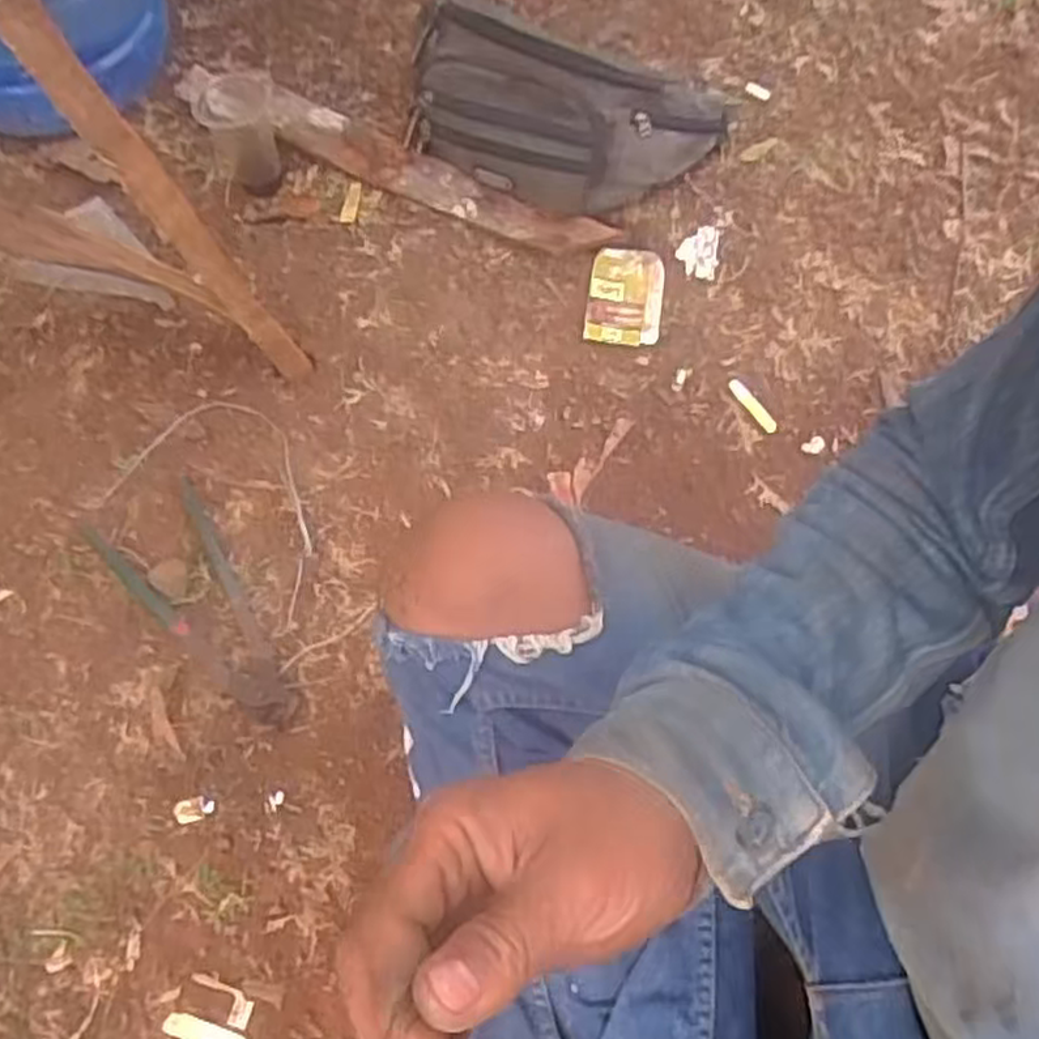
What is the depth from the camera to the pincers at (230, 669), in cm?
69.6
